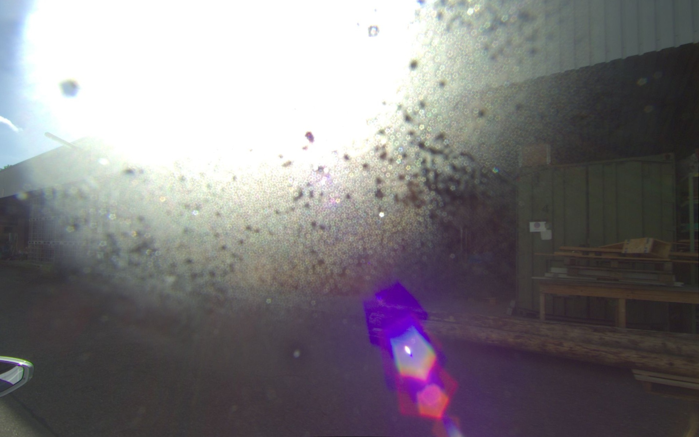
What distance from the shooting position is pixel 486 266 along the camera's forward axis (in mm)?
8473

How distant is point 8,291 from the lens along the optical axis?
972cm

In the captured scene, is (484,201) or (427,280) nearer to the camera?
(427,280)

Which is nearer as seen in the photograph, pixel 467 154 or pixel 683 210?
pixel 683 210

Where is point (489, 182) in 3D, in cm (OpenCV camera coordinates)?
(682, -201, 1747)

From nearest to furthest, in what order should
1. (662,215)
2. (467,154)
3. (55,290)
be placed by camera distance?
(662,215)
(55,290)
(467,154)

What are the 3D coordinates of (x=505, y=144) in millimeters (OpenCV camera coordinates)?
(5514, -2733, 12645)

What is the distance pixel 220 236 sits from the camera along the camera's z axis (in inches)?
1293

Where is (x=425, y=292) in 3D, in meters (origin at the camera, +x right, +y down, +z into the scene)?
(2.21, 1.89, 10.39)

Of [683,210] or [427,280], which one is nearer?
[683,210]

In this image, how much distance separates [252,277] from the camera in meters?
10.1

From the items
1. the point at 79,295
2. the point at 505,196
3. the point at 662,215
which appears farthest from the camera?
the point at 505,196

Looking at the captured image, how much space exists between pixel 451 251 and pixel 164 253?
36.7ft

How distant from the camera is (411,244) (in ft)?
32.7

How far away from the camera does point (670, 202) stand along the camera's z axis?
595cm

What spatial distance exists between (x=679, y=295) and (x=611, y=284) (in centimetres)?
75

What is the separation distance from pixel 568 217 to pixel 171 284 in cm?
1117

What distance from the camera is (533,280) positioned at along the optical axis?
704 cm

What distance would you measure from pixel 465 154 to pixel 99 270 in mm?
15336

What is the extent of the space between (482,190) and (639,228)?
43.3 feet

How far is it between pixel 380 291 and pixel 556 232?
5.19m

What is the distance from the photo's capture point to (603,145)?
12045mm

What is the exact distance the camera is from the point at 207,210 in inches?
1248
